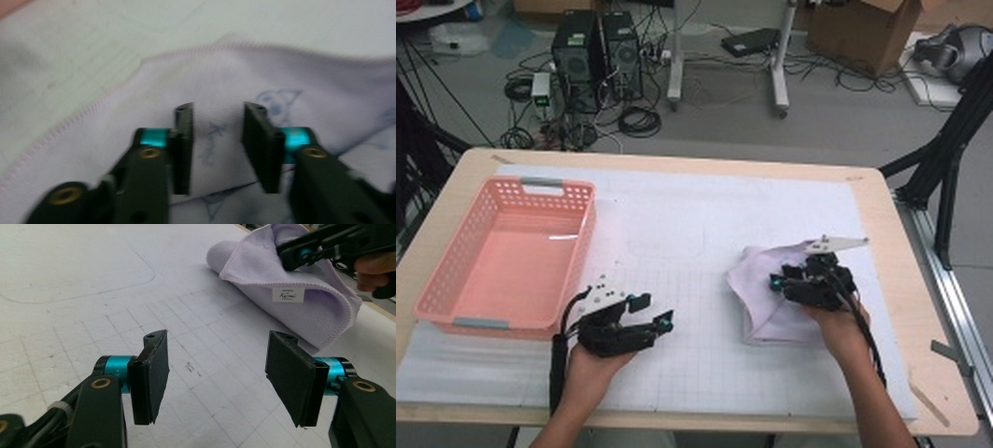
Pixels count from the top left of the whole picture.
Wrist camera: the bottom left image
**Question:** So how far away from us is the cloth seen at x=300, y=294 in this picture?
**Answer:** 208 mm

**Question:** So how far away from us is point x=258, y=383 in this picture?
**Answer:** 169 mm

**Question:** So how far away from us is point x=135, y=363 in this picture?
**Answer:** 71 mm

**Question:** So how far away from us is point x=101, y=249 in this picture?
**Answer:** 248 mm

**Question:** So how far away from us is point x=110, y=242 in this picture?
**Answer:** 266 mm

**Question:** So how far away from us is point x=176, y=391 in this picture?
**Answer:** 143 mm

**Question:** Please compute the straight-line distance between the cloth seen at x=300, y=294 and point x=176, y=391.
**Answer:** 159 mm

